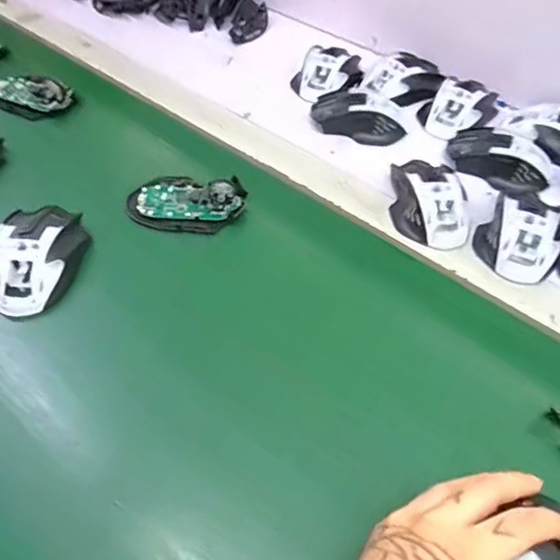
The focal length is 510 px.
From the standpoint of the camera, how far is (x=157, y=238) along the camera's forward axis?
0.609 m

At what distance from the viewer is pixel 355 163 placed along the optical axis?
22.31 inches

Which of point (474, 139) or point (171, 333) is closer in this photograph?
point (474, 139)

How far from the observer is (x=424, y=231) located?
0.476m

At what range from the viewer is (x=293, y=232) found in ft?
2.295

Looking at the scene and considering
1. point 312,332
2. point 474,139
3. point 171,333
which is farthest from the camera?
point 312,332

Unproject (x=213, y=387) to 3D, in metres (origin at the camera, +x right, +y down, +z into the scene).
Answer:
(-0.088, 0.143, 0.679)

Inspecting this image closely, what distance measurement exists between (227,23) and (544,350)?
631 millimetres

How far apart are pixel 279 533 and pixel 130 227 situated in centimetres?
42.9

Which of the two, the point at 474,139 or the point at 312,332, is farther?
the point at 312,332

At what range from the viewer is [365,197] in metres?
0.525

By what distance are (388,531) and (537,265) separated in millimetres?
281

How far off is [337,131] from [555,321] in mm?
308

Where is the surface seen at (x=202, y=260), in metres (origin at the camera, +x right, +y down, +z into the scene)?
(-0.099, -0.025, 0.653)

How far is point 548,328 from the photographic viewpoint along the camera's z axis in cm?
42.9

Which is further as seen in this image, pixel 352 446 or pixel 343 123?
pixel 352 446

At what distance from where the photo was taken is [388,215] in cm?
50.7

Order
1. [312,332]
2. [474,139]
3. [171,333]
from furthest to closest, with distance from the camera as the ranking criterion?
1. [312,332]
2. [171,333]
3. [474,139]

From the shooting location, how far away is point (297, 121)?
61.1 cm

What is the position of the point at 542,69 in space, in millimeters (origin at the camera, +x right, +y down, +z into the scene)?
(350, -281, 682)

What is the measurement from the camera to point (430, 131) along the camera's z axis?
1.969ft

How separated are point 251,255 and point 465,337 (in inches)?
12.17

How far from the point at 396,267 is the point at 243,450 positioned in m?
0.326
